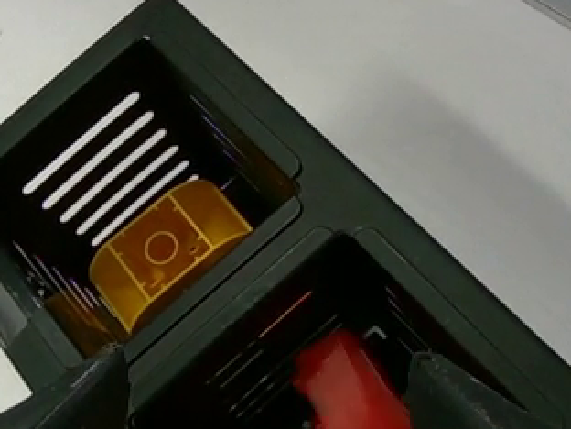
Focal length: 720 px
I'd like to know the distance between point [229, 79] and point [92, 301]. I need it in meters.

Straight line: 0.097 meters.

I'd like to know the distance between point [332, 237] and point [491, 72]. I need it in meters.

Straight line: 0.192 meters.

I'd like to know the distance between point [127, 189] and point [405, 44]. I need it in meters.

Straight line: 0.165 meters.

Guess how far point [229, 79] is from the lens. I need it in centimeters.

Roughly 21.5 centimeters from the viewpoint.

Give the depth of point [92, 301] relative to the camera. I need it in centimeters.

Roughly 25.5 centimeters.

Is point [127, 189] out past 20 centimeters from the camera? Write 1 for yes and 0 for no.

1

